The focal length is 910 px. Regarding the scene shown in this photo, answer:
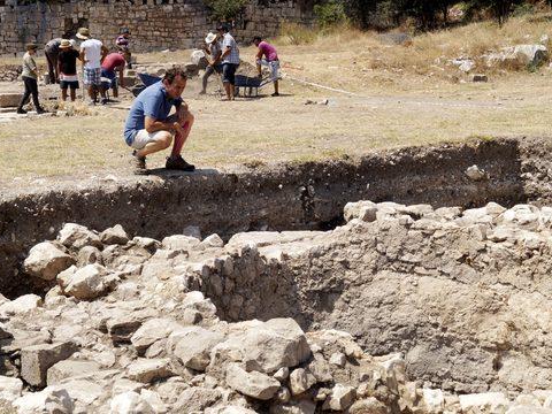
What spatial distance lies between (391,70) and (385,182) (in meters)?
11.8

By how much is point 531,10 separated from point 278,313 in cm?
2140

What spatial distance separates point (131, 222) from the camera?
862 cm

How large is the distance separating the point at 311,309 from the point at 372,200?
2831 mm

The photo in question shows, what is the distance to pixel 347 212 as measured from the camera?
29.7 feet

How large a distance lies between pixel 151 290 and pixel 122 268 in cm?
70

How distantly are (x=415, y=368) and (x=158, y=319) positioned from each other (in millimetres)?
2775

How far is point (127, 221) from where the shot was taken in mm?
8587

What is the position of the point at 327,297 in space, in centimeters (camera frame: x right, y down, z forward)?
(45, 79, 797)

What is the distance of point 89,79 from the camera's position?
17.6m

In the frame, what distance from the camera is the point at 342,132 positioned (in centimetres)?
1256

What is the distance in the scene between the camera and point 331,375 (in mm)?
5354

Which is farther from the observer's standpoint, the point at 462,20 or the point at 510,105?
the point at 462,20

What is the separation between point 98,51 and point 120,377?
1322 cm

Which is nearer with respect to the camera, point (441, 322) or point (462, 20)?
point (441, 322)

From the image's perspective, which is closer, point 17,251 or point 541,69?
point 17,251

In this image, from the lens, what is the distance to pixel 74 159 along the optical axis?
10287 mm

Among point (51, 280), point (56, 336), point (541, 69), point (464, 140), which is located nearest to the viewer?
point (56, 336)

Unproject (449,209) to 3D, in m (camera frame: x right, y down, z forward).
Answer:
(1.73, 0.03, 9.05)

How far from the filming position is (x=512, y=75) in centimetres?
2107

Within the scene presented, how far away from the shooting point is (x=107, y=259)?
24.0 feet

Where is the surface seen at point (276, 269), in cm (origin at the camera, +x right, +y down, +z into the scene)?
(1, 53, 769)

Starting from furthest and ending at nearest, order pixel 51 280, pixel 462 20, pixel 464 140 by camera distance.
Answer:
pixel 462 20
pixel 464 140
pixel 51 280
